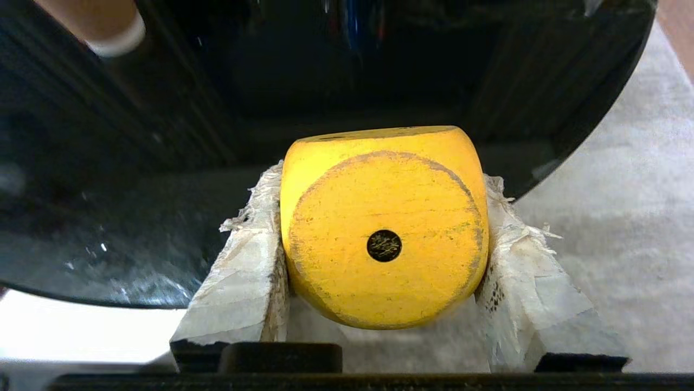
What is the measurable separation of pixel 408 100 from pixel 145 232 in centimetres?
24.0

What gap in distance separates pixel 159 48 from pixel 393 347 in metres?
0.552

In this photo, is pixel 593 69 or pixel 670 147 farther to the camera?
pixel 670 147

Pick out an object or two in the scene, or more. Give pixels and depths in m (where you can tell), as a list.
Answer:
- yellow die [384, 228]
- round black table [163, 189]: 0.282 m

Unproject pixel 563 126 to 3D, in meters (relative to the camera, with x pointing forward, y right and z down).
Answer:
(0.290, 0.181, -0.060)

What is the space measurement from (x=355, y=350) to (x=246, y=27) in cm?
51.9

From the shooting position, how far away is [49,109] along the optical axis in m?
0.316

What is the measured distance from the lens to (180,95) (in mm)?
315

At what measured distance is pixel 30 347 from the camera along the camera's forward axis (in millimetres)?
635

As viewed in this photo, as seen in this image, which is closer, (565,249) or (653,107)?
(565,249)

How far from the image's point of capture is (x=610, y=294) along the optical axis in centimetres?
61.9

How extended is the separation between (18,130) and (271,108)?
22.9cm

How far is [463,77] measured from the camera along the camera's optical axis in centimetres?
30.9

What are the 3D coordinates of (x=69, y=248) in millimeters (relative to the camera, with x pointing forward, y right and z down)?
(268, -216, 39)

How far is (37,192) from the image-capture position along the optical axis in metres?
0.287

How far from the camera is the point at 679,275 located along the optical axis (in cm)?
62.5

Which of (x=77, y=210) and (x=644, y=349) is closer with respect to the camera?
(x=77, y=210)

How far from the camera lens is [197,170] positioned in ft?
0.944
